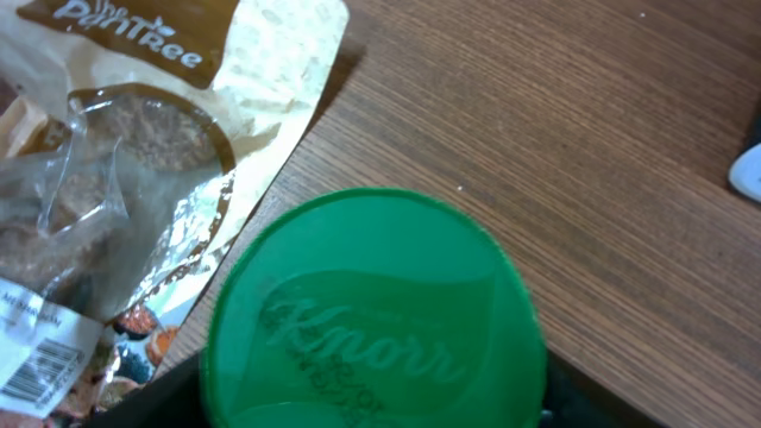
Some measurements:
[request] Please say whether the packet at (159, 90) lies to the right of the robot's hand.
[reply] no
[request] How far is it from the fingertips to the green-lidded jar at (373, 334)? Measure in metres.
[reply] 0.025 m
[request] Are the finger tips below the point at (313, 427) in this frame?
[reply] no
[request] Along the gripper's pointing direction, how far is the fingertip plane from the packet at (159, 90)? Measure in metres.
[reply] 0.084 m
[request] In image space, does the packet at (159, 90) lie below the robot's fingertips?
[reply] no
